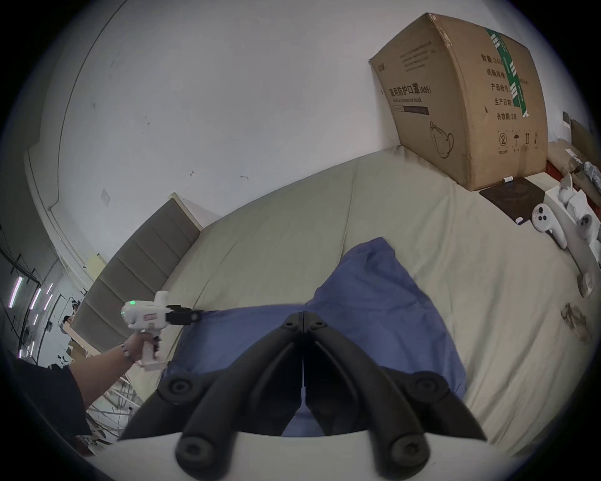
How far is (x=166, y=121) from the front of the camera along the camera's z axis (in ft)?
2.514

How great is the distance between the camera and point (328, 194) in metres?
0.677

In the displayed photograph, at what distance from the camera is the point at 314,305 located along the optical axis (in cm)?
32.7

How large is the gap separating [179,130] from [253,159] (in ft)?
1.837

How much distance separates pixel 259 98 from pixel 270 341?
3.417ft

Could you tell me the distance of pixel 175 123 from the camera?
2.572ft

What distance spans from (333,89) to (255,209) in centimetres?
76.4

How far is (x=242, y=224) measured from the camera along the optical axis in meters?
0.877

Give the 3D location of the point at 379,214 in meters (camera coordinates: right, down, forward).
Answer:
(0.214, -0.073, 0.450)

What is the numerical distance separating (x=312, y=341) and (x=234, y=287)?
0.475 metres

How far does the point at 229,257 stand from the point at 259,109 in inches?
30.31

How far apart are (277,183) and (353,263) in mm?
842

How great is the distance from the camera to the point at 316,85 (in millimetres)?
659

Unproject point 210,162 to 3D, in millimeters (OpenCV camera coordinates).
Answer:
(-569, -500, 967)

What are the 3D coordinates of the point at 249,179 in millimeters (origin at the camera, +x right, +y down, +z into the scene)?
(-320, -383, 1036)

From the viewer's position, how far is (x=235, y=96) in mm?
710

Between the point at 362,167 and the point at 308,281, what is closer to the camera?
the point at 308,281

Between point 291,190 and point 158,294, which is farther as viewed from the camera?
point 291,190

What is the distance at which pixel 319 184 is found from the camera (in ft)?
2.585

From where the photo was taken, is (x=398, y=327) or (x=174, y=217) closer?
(x=398, y=327)

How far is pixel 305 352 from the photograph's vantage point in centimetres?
8.4

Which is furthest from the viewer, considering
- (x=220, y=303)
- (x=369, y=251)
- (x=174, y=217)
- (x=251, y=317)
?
(x=174, y=217)

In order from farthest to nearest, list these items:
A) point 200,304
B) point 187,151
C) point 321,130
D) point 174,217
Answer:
point 174,217 → point 187,151 → point 321,130 → point 200,304
